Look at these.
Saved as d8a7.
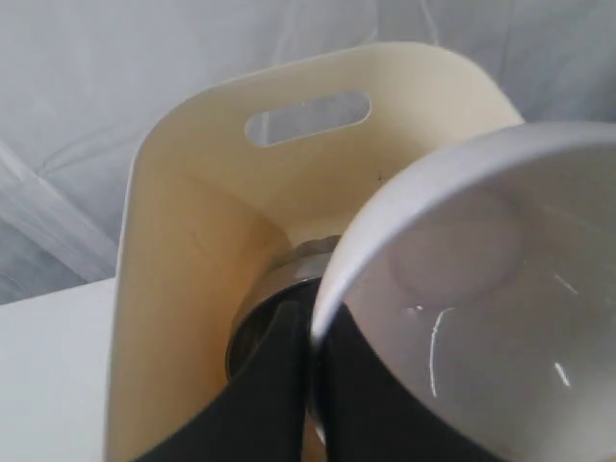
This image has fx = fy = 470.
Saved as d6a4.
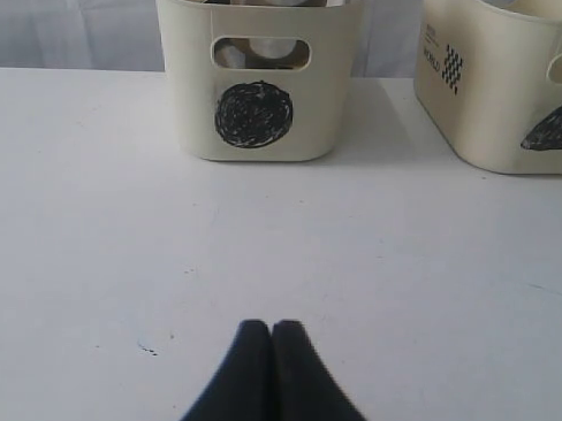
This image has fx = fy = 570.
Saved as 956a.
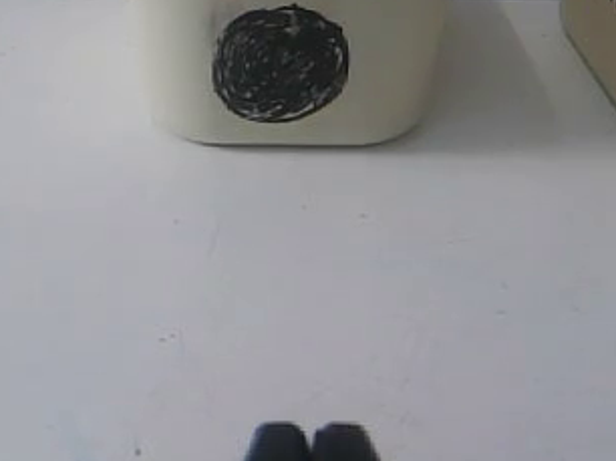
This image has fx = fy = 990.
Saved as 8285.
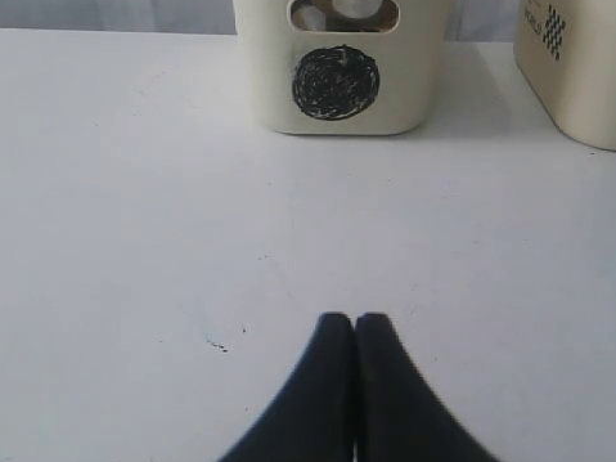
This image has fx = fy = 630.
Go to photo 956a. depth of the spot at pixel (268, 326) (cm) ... 40
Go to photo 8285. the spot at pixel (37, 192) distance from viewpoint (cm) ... 45
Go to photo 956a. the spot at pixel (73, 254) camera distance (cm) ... 43
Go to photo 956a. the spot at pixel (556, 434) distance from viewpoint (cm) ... 36
